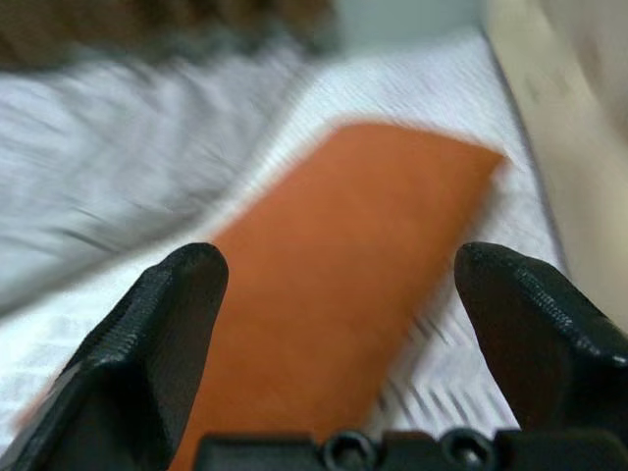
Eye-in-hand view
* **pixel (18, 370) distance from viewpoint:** 0.447 meters
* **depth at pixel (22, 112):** 1.053 meters
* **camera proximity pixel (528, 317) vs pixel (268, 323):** pixel (528, 317)
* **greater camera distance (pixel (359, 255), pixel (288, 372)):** pixel (359, 255)
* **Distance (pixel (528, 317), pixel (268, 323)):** 0.244 meters
